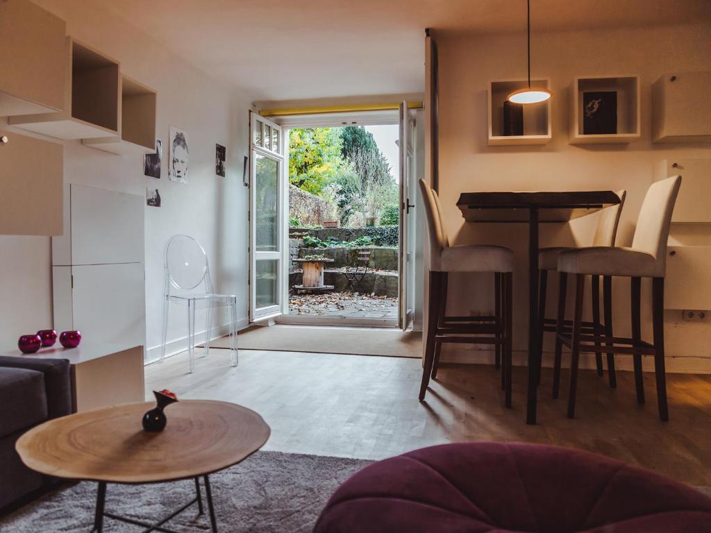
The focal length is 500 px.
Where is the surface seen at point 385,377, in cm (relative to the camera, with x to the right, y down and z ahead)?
(19, 70, 318)

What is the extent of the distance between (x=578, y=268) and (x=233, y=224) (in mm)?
3451

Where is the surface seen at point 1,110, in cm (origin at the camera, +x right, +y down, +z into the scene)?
(-159, -70, 226)

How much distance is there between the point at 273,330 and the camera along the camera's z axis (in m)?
5.04

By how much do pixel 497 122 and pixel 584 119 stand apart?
566 mm

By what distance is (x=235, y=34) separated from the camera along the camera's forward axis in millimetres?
3666

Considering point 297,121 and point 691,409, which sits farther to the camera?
point 297,121

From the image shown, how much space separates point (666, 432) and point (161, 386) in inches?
101

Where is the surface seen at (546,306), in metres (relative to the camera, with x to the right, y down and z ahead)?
(1.33, 0.28, 3.51)

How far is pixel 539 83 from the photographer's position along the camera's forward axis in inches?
136

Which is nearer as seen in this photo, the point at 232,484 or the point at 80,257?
the point at 232,484

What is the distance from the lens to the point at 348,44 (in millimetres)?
3885

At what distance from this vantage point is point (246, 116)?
520cm

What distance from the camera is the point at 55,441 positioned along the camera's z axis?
109cm

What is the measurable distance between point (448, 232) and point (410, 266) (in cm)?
171

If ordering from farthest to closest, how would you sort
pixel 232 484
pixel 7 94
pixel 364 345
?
1. pixel 364 345
2. pixel 7 94
3. pixel 232 484

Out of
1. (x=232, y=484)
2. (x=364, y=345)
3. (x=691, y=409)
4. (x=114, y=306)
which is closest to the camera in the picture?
(x=232, y=484)

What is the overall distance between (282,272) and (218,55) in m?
2.44

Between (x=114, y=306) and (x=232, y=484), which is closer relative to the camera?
(x=232, y=484)

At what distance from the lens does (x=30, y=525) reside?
1.36 meters

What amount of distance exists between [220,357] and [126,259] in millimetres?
1016

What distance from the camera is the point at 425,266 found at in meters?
3.58

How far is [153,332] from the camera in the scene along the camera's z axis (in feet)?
11.9
